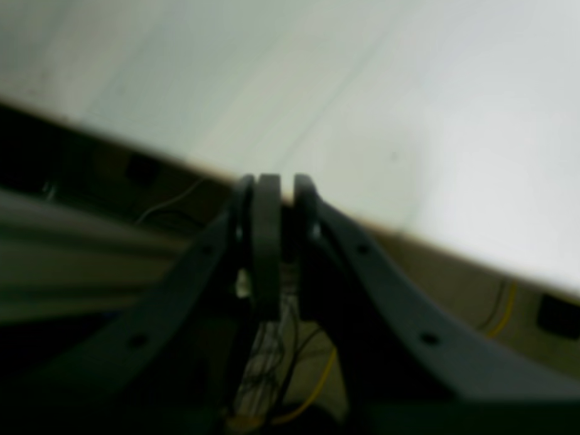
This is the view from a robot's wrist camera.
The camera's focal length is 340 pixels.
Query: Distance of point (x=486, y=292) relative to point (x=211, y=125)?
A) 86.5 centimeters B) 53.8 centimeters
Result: A)
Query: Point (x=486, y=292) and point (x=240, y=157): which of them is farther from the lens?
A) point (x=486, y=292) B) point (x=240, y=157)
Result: A)
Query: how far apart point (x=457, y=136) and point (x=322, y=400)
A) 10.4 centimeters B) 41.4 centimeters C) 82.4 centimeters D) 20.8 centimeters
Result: C)
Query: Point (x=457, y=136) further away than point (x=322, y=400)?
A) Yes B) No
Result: B)
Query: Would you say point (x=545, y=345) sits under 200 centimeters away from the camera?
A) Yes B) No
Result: A)
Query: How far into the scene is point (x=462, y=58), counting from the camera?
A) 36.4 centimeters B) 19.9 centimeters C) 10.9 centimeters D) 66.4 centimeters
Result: B)
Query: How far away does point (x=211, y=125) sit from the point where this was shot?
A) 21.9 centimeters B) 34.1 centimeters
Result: A)
